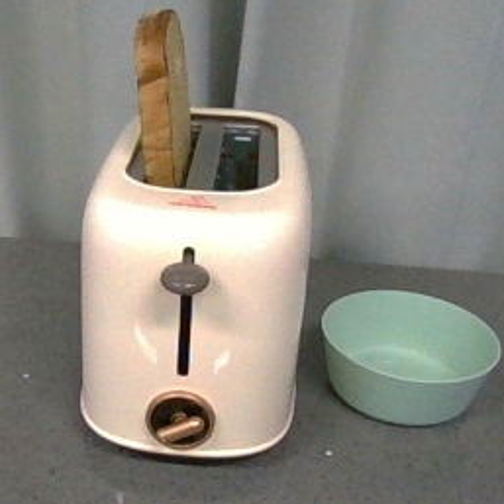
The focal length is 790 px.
I'm wondering whether the toaster at pixel (193, 269) is less wide than 200 millimeters. Return a boolean.
true
What's the distance to the toaster at pixel (193, 269) from the camera position? Tell me briefly.
The camera is 387 millimeters from the toaster at pixel (193, 269).
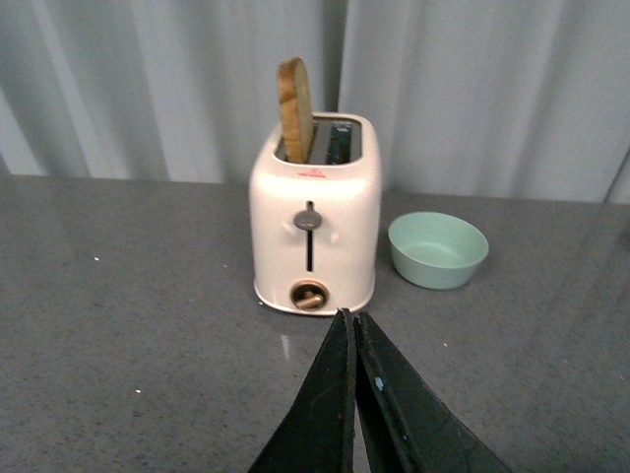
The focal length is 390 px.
What's the distance to the toaster at pixel (316, 209) from the camera position? Tell me briefly.
The camera is 341 millimeters from the toaster at pixel (316, 209).
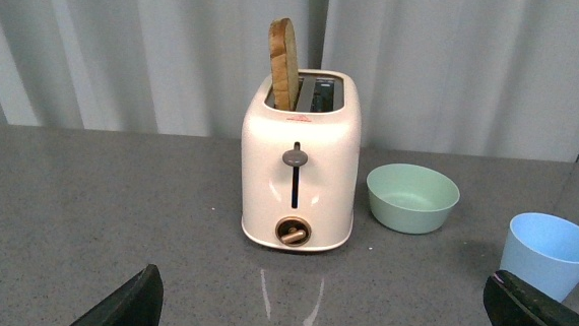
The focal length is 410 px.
What's the distance to the toaster at pixel (301, 152) from the camera position? Tell me briefly.
The camera is 387 millimeters from the toaster at pixel (301, 152).
